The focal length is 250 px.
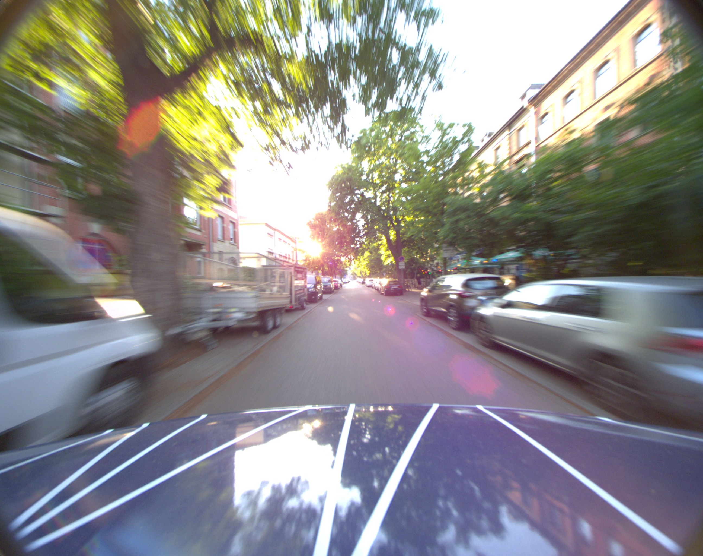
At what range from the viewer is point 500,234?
30.7 feet

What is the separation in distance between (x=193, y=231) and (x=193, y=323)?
7.09ft

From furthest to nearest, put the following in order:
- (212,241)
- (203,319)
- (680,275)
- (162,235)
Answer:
(212,241), (680,275), (203,319), (162,235)

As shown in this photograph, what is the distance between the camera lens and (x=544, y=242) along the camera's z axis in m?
9.62

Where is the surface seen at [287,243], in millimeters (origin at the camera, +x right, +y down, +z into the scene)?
(-11850, -6774, 44892)

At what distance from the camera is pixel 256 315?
603 centimetres

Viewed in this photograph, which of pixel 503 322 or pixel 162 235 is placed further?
pixel 162 235

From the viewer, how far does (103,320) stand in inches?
87.3

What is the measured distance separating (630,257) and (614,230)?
129 centimetres

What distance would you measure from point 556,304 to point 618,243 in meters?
5.70

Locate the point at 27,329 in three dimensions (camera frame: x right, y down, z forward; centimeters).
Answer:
(-255, 38, 193)

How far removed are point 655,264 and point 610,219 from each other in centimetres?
162

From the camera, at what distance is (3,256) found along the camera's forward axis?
5.73 feet

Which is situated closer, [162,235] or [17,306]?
[17,306]

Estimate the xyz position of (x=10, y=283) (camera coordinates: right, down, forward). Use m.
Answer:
(-2.41, 0.02, 1.74)

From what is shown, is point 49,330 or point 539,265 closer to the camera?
point 49,330

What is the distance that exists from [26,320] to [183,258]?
4180mm

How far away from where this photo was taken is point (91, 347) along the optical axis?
2.29m

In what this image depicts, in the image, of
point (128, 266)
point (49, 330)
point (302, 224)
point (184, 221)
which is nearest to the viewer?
point (49, 330)

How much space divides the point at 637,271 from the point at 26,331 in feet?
46.7

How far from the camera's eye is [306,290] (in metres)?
14.3

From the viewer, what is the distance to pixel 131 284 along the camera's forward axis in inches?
171

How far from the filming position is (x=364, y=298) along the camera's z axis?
2028 centimetres
